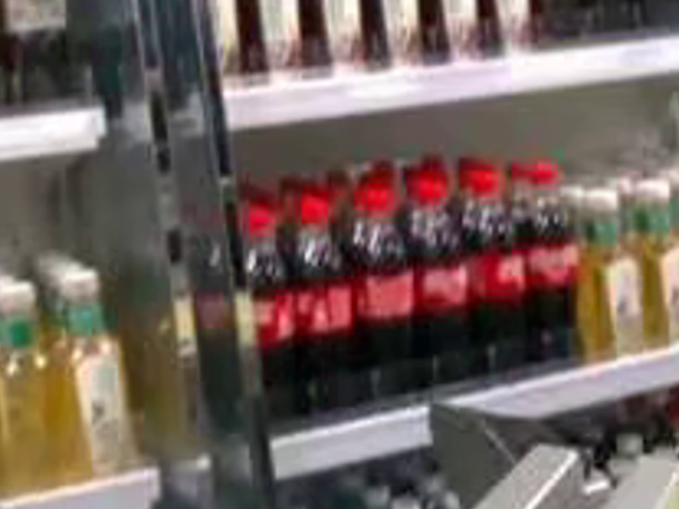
Say the depth of the spot at 106,231. Use metres. 1.09 m.
Depth to the spot at 519,57, please. Use metres. 1.25 m.
how far is it the spot at 660,379 to the spot at 57,234
Use metres. 0.70 m.
What's the as-the-crow-flies distance from the spot at 490,339 to the spot at 519,57? Use metres. 0.31 m.
What's the camera depth reading for the spot at 57,234? Use metres. 1.26 m.
Please tell me the depth of the spot at 411,47 as seen from the camera. Use metres. 1.22 m.
Give the 3D distance separating the spot at 601,280 and the spot at 411,47. Use metres. 0.34 m.
